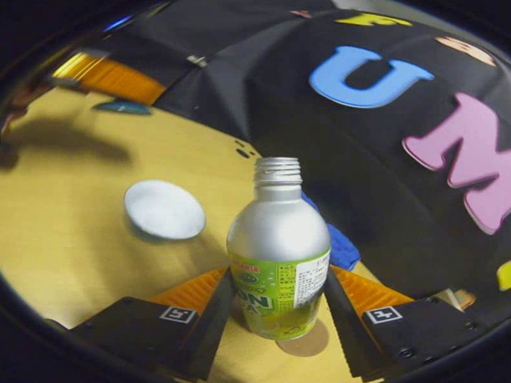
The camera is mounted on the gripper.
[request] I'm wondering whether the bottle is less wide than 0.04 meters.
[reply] Nope
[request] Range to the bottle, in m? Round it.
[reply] About 0.10 meters
